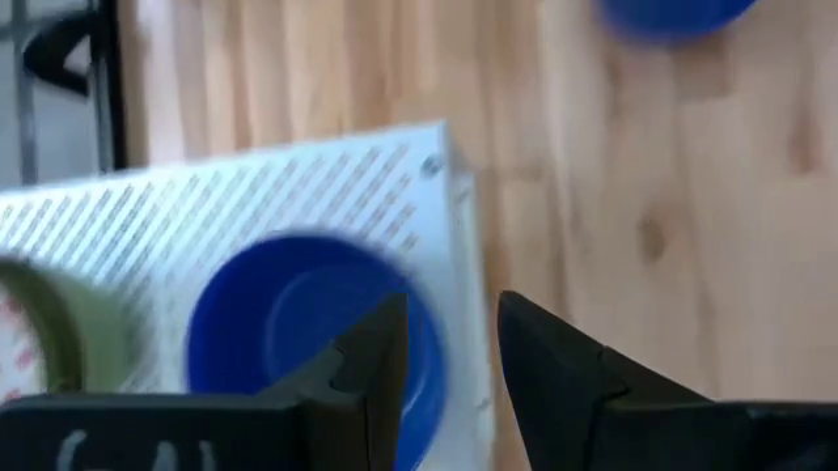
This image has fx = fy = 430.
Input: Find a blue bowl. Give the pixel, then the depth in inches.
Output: (304, 329), 8.7 inches
